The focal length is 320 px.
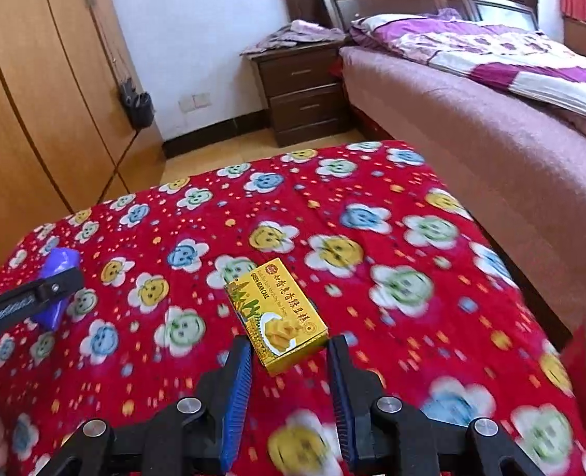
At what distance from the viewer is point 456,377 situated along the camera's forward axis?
13.4 centimetres

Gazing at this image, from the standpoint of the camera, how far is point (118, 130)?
1128mm

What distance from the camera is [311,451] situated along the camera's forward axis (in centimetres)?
12.4

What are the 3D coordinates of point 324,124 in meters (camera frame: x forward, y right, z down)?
(1.601, 0.164, -0.595)

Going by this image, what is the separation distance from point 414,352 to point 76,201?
902 mm

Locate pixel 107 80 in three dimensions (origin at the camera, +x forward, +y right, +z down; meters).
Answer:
(1.072, -0.777, -0.686)

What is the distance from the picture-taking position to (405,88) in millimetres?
948

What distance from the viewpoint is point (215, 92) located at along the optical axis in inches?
66.44

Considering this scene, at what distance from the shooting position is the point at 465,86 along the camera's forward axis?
78.8 cm

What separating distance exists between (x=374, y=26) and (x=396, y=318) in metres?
1.524

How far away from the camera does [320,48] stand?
1356 mm

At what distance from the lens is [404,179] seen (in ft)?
0.889

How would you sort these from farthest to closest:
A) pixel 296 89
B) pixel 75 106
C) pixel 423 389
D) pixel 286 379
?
1. pixel 296 89
2. pixel 75 106
3. pixel 286 379
4. pixel 423 389

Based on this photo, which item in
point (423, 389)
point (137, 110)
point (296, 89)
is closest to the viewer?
point (423, 389)

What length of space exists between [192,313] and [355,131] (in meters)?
1.592

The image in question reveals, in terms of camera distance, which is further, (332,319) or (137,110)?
(137,110)

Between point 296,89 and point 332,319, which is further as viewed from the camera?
point 296,89

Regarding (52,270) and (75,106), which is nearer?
(52,270)

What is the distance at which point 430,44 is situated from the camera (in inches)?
42.64

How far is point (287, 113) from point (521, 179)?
1.202 m

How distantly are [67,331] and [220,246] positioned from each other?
6.03 inches

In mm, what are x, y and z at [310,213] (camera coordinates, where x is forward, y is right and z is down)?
(261, 14, -20)

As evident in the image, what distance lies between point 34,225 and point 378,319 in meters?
0.725
